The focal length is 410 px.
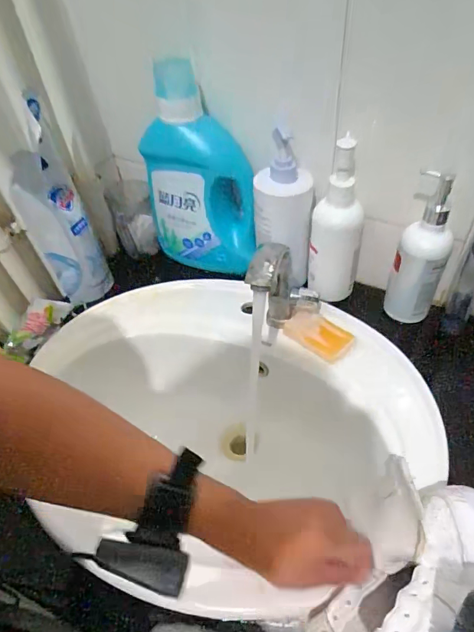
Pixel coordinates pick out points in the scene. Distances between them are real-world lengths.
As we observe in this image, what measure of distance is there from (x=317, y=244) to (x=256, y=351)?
174mm

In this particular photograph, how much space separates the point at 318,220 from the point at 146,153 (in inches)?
10.09

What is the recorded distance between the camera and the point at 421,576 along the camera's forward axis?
0.28 metres

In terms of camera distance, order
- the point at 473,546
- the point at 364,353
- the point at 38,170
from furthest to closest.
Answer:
1. the point at 38,170
2. the point at 364,353
3. the point at 473,546

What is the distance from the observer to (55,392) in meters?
0.30

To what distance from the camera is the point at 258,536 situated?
30.9cm

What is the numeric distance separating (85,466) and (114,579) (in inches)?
6.45

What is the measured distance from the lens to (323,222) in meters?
0.57

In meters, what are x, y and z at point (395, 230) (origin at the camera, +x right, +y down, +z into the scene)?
(0.225, -0.110, 0.580)

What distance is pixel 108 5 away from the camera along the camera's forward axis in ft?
2.26

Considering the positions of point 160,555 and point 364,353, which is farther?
point 364,353

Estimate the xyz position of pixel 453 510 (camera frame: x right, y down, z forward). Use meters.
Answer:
(0.192, 0.173, 0.315)

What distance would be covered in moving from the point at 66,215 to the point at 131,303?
0.14m

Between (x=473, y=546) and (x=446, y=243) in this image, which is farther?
(x=446, y=243)

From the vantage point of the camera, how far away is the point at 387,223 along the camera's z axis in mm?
578

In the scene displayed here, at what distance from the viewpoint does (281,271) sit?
537 millimetres

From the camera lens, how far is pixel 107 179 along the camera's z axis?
72.1 cm

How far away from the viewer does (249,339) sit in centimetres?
59.6

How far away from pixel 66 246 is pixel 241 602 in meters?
0.52

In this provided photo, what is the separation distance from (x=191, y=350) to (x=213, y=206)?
21.3cm

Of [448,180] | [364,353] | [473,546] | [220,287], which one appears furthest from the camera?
[220,287]

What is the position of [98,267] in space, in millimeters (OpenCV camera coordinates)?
(-203, -60, 672)

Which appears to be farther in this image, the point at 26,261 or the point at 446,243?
the point at 26,261
